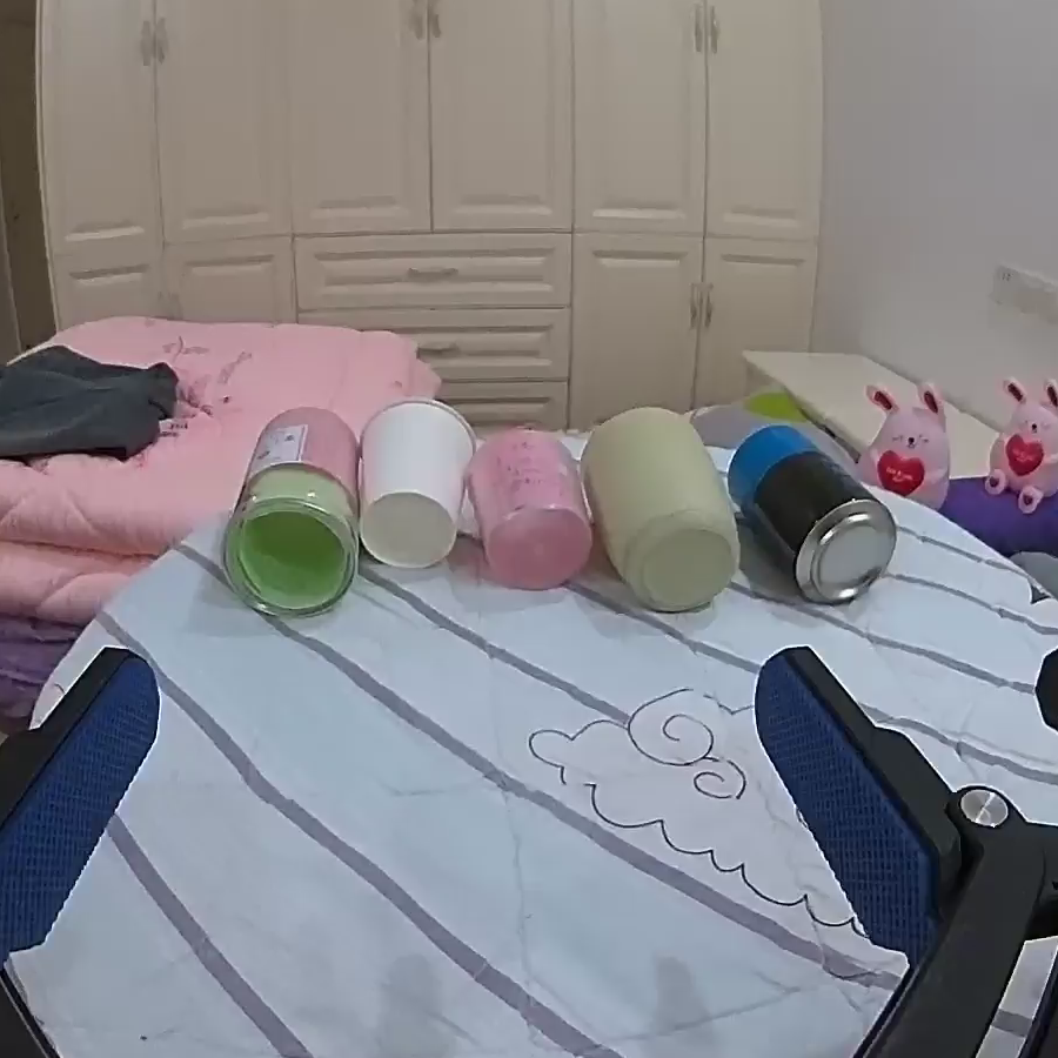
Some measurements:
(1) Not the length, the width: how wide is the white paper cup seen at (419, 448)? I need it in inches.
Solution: roughly 2.2 inches
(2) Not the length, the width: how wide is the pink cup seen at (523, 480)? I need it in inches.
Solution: roughly 2.2 inches
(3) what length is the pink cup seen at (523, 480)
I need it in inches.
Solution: roughly 3.6 inches
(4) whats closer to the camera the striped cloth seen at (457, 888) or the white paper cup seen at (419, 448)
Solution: the striped cloth
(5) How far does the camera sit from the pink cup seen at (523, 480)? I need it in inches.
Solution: roughly 14.8 inches
